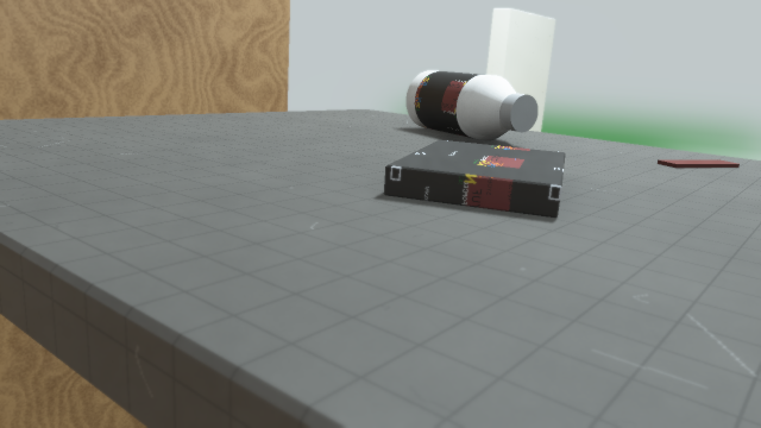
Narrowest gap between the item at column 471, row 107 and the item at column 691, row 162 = 0.096 m
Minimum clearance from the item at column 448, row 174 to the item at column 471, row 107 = 0.107 m
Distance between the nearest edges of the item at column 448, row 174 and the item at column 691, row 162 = 0.121 m
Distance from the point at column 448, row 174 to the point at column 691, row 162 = 0.267 m
